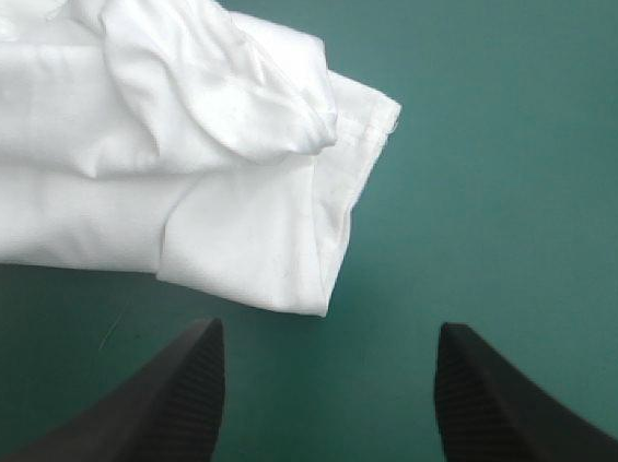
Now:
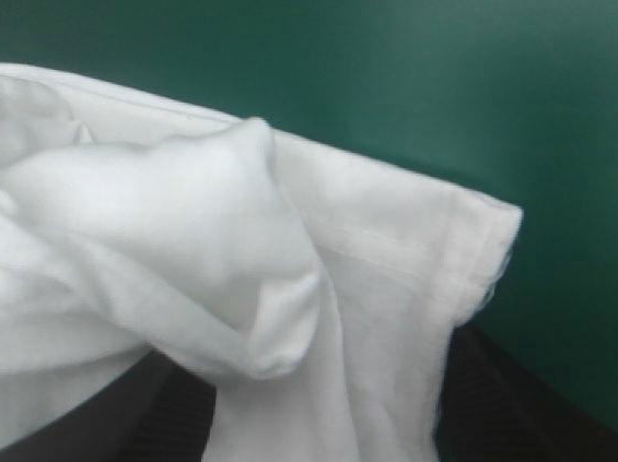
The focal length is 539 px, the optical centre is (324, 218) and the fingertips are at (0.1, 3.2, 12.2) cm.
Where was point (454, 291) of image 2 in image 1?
[375, 137]
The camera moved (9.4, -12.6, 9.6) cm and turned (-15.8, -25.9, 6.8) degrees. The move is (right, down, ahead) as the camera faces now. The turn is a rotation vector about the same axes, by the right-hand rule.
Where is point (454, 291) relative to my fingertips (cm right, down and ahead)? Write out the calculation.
Same point in image 1: (375, 137)
Lens distortion: small
Corrected for the turn = (375, 137) rotated by (15.8, 25.9, -6.8) degrees = (648, -82)
Shift in y = -82 - 291 = -373 px
Pixels from centre = -82 - 218 = -300 px
Depth = (focal length · move down - pixels from centre · move ahead) / shift = (539 · (-12.6) - (-300) · 9.6) / (-373) = (-6791.4 - (-2880)) / (-373) = -3911.4 / (-373) = 10.5 cm
Right of the camera = (x - centre x) · depth / focal length = (454 - 324) · 10.5 / 539 = 2.5 cm
Down from the camera = (y - centre y) · depth / focal length = (291 - 218) · 10.5 / 539 = 1.4 cm
From the fingertips = (right, down, depth) - fingertips = (2.5, 1.4, 10.5) - (0.1, 3.2, 12.2) = (2.4, -1.8, -1.7) cm
If I closed now, would that point be between the fingertips? no
